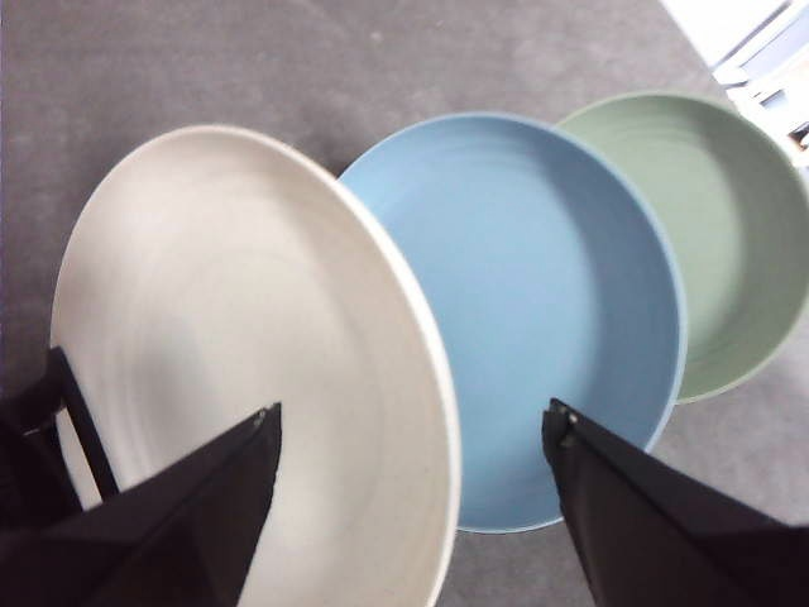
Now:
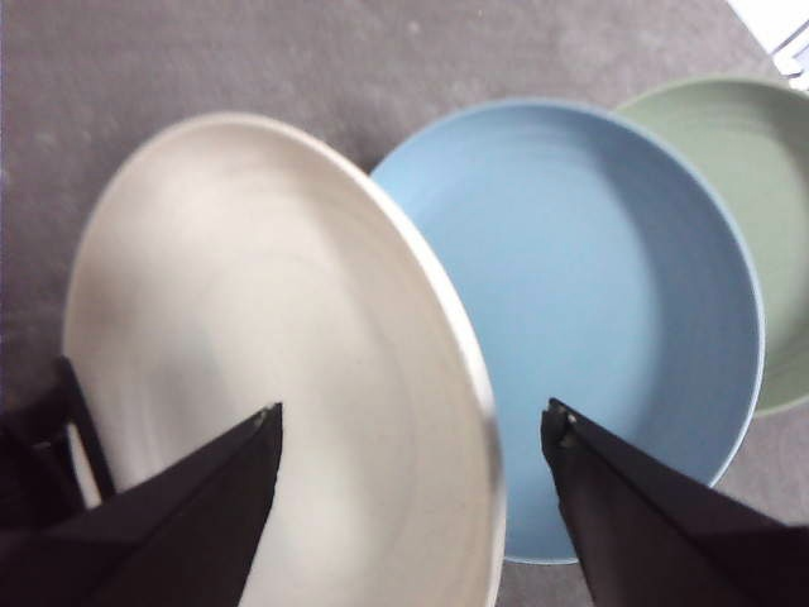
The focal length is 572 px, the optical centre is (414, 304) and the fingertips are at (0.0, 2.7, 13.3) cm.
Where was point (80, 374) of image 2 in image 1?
[70, 365]
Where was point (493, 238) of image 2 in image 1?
[452, 237]
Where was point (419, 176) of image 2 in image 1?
[384, 179]
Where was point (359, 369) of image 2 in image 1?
[333, 358]
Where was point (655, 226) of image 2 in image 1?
[594, 231]
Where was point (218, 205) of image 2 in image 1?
[202, 206]
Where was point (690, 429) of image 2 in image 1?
[623, 412]
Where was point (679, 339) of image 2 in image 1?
[614, 333]
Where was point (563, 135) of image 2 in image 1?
[513, 146]
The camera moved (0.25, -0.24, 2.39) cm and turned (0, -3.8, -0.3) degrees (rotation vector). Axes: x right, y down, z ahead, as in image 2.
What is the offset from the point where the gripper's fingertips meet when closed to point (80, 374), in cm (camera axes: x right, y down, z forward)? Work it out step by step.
Match in image 1: (70, 365)
Lens distortion: small
With the camera's turn undone = (70, 365) rotated by (0, 3.8, 0.3) degrees = (119, 361)
Shift in x = 119 − 80 = 39 px
Pixels from centre = 119 − 414 = -295 px
Depth = (focal length × move right − pixels from centre × move ahead) / shift = (572 × 0.25 − (-295) × 2.39) / 39 = (143 − (-705.05)) / 39 = 848.05 / 39 = 21.7 cm
Right of the camera ≈ -12.5 cm
Down from the camera ≈ 2.7 cm
From the fingertips = (right, down, depth) − fingertips = (-12.5, 2.7, 21.7) − (0.0, 2.7, 13.3) = (-12.5, 0.0, 8.4) cm
Is that point where the fingertips would close? no
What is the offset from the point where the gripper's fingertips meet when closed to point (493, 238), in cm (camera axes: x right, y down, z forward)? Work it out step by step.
Match in image 1: (452, 237)
Lens distortion: small
With the camera's turn undone = (452, 237) rotated by (0, 3.8, 0.3) degrees = (491, 237)
Shift in x = 491 − 493 = -2 px, too small to triangulate
Estimated depth ≈ 27.6 cm
Right of the camera = (x − centre x) × depth / focal length = (493 − 414) × 27.6 / 572 = 3.8 cm
Down from the camera = (y − centre y) × depth / focal length = (238 − 304) × 27.6 / 572 = -3.2 cm
From the fingertips = (right, down, depth) − fingertips = (3.8, -3.2, 27.6) − (0.0, 2.7, 13.3) = (3.8, -5.9, 14.3) cm
Is that point where the fingertips would close? no
